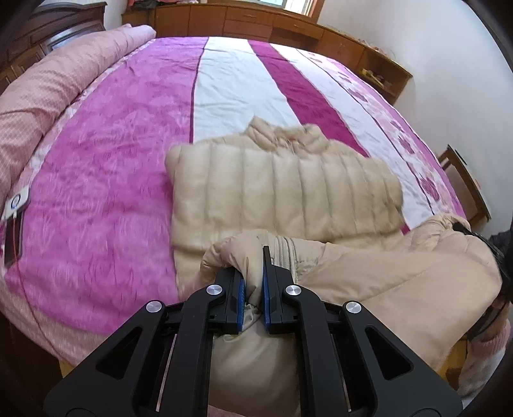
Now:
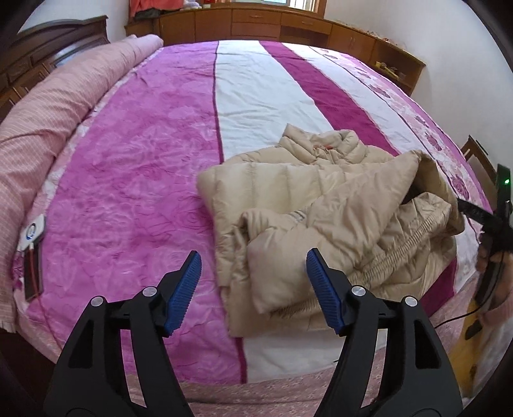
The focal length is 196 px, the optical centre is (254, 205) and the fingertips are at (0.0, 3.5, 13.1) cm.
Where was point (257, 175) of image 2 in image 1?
[214, 153]
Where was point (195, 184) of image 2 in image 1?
[163, 162]
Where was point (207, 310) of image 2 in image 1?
[161, 269]
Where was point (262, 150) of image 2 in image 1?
[227, 137]
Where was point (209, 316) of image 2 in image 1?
[162, 274]
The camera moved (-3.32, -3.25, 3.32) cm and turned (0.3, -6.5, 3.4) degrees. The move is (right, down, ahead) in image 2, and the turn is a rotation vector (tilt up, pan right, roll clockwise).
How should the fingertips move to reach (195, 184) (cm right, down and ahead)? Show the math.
In image 1: (163, 162)
Lens distortion: too large to triangulate
Depth ≈ 31.5 cm
Right of the camera ≈ -9.8 cm
Down from the camera ≈ -3.4 cm
From the fingertips = (right, down, depth) − fingertips = (-9.8, -3.4, 31.5) − (0.0, 3.5, 13.1) = (-9.8, -6.9, 18.4) cm
If I closed now, would that point be between the fingertips? no
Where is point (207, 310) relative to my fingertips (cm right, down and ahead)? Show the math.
In image 1: (161, 269)
Lens distortion: too large to triangulate
Depth ≈ 19.8 cm
Right of the camera ≈ -5.4 cm
Down from the camera ≈ 12.2 cm
From the fingertips = (right, down, depth) − fingertips = (-5.4, 12.2, 19.8) − (0.0, 3.5, 13.1) = (-5.4, 8.7, 6.7) cm
If I closed now, would that point be between the fingertips? no
